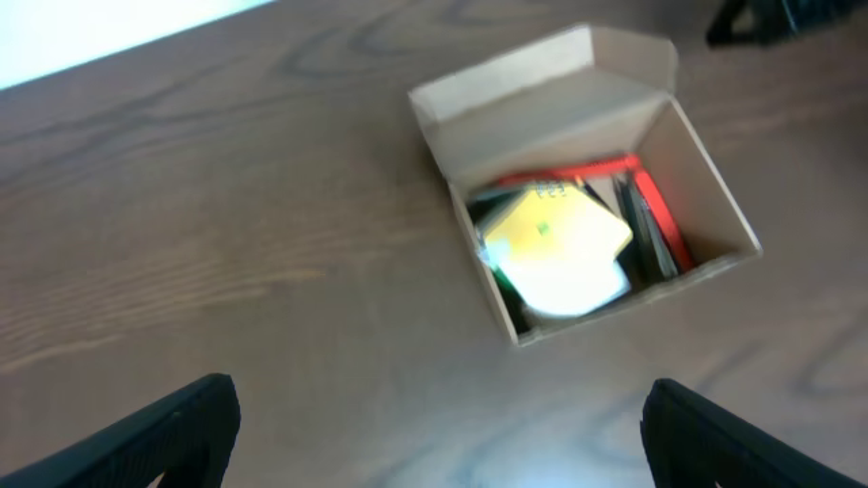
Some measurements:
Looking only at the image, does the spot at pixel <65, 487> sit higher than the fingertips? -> No.
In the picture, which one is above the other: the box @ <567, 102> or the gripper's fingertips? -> In the picture, the box @ <567, 102> is above the gripper's fingertips.
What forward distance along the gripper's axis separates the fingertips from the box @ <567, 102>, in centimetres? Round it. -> 34 cm.
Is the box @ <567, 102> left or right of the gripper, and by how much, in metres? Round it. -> 0.12 m right, roughly.
